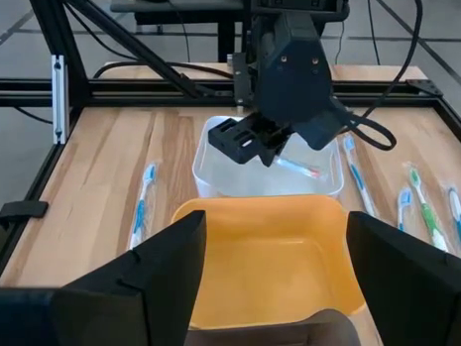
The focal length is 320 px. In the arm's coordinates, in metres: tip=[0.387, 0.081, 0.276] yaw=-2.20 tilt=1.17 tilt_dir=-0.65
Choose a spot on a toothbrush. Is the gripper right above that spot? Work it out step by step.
Toothbrush: pixel (430, 221)
Going straight down, the gripper lands: below the image
Error right in the image ≈ 0.269 m
Error up in the image ≈ 0.218 m
Image right, in the arm's axes = (cos(yaw), sin(yaw)) = (cos(-2.20), sin(-2.20)) = (-0.589, -0.808)
Image up, in the arm's axes = (-sin(yaw), cos(yaw)) = (0.808, -0.589)
Move = error right × image right + error up × image up = 0.269 × (-0.589, -0.808) + 0.218 × (0.808, -0.589) = (0.018, -0.346) m
Goal = tip + move = (0.387, 0.081) + (0.018, -0.346) = (0.405, -0.265) m
Length of the move = √(0.018² + (-0.346)²) = 0.346 m
Lined up (within 0.02 m)? 0.346 ≥ 0.02, so no
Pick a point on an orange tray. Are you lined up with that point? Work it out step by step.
Orange tray: pixel (279, 275)
Going straight down, the gripper lands: below the image
Error right in the image ≈ 0.041 m
Error up in the image ≈ 0.132 m
Image right, in the arm's axes = (cos(yaw), sin(yaw)) = (cos(-2.20), sin(-2.20)) = (-0.589, -0.808)
Image up, in the arm's axes = (-sin(yaw), cos(yaw)) = (0.808, -0.589)
Move = error right × image right + error up × image up = 0.041 × (-0.589, -0.808) + 0.132 × (0.808, -0.589) = (0.083, -0.111) m
Goal = tip + move = (0.387, 0.081) + (0.083, -0.111) = (0.470, -0.030) m
Length of the move = √(0.083² + (-0.111)²) = 0.139 m
Lined up (within 0.02 m)? 0.139 ≥ 0.02, so no
